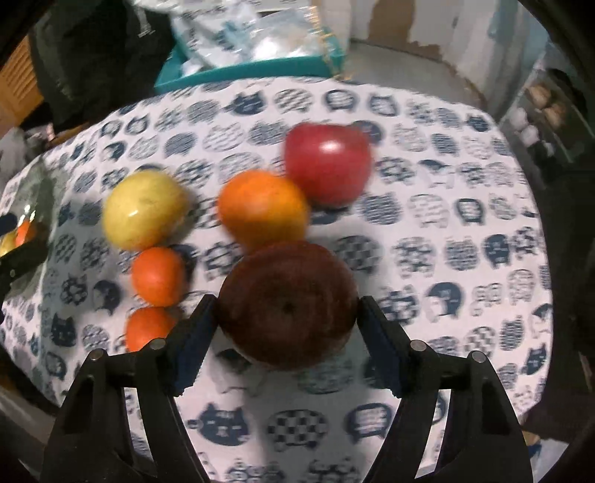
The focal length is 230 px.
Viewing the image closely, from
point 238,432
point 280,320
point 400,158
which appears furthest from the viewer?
point 400,158

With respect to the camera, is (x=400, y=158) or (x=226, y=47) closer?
(x=400, y=158)

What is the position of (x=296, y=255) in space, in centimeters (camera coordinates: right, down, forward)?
(0.4, 0.7, 10.5)

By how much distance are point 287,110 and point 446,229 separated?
204 mm

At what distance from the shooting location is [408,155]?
20.7 centimetres

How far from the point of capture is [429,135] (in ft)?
0.69

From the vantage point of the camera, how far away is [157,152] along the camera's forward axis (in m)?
0.22

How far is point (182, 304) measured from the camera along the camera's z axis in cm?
16.8

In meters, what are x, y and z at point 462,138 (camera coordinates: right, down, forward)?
(0.220, -0.128, 0.204)

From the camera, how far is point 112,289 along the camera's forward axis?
6.59 inches

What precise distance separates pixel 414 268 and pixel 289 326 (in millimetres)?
132

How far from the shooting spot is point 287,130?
220 mm

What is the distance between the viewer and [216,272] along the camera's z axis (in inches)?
7.02

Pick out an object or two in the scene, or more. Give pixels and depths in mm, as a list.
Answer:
- red apple (327,163): 138 mm
- yellow pear-like fruit (144,211): 137 mm
- dark brown round fruit (286,300): 94 mm

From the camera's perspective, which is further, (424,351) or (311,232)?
(311,232)

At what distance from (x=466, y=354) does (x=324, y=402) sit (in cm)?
12.9

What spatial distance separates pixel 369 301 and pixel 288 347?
44 millimetres

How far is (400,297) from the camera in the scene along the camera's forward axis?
16.3 centimetres
